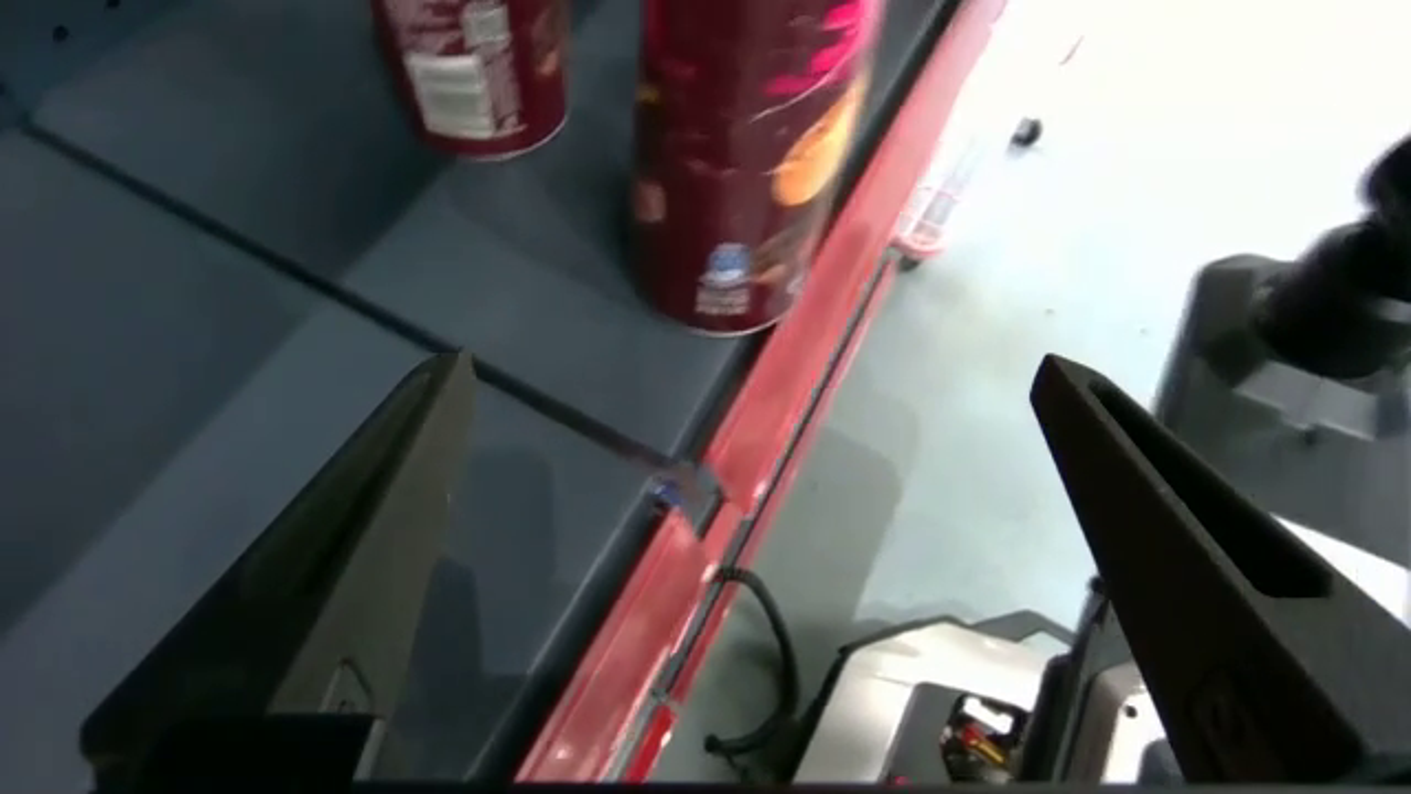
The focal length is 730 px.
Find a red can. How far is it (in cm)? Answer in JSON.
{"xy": [477, 51], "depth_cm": 25.0}
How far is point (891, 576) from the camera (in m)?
1.212
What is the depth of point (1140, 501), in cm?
9.8
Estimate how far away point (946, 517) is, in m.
1.273
